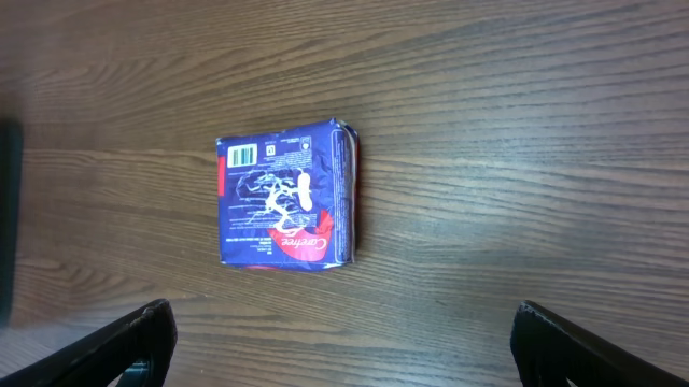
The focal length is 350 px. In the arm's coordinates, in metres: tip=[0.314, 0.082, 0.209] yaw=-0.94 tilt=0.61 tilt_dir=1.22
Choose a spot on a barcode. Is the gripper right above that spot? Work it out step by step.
Barcode: at (242, 155)
Spot straight below the gripper: (434, 249)
Offset right in the image ≈ -0.162 m
Offset up in the image ≈ 0.081 m
Image right, in the arm's axes = (cos(yaw), sin(yaw)) = (cos(-0.94), sin(-0.94)) = (0.590, -0.808)
Image up, in the arm's axes = (-sin(yaw), cos(yaw)) = (0.808, 0.590)
Move = offset right × image right + offset up × image up = -0.162 × (0.590, -0.808) + 0.081 × (0.808, 0.590) = (-0.030, 0.179) m
Target = tip + move = (0.314, 0.082) + (-0.030, 0.179) = (0.284, 0.261) m
Distance to move = √((-0.030)² + 0.179²) = 0.181 m
Lined up (within 0.02 m)? 0.181 ≥ 0.02, so no
